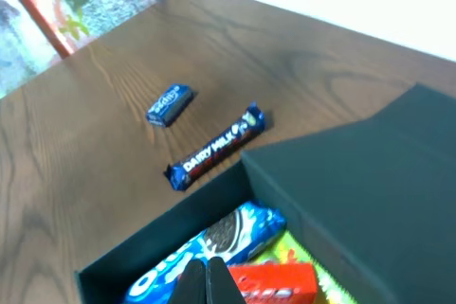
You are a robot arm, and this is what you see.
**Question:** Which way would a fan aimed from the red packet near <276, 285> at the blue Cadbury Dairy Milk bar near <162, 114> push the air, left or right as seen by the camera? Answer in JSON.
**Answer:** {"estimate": "left"}

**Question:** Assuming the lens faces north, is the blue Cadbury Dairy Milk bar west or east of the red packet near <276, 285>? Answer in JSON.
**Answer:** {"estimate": "west"}

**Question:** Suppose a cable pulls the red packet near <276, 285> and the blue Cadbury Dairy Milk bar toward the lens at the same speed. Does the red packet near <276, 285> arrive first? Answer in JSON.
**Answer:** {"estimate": "yes"}

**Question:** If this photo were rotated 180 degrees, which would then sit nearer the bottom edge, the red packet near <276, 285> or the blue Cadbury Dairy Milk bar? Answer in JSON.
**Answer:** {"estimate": "the blue Cadbury Dairy Milk bar"}

